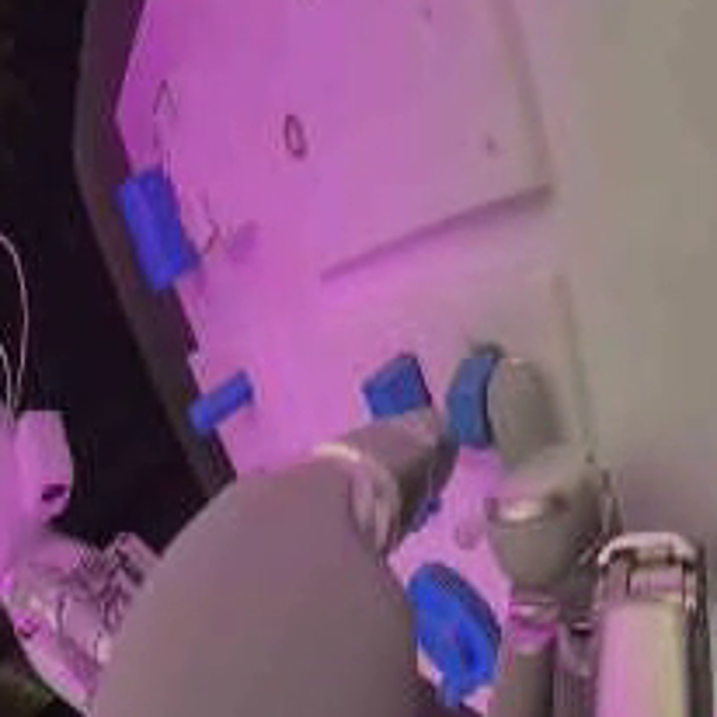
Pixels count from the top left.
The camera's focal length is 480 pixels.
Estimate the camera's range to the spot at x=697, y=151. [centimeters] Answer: 7.6 centimeters
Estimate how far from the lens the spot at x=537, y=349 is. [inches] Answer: 4.6 inches
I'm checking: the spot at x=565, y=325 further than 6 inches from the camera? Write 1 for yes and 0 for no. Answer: 0
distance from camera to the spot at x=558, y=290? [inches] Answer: 4.3 inches
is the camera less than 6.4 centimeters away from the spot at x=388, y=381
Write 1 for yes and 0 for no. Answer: 0
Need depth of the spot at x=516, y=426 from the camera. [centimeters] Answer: 11.5 centimeters
